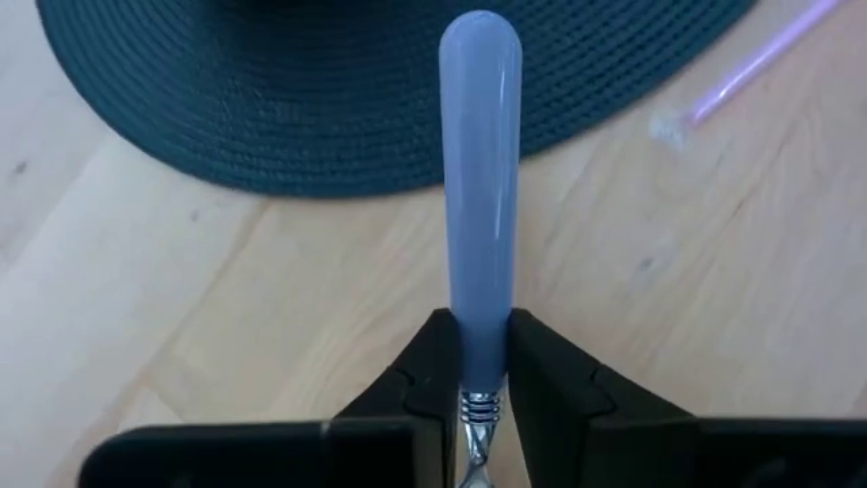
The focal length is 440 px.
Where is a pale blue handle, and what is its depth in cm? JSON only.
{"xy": [480, 45], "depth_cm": 7.8}
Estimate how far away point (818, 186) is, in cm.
13.1
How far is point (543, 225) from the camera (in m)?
0.15
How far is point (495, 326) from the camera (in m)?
0.10
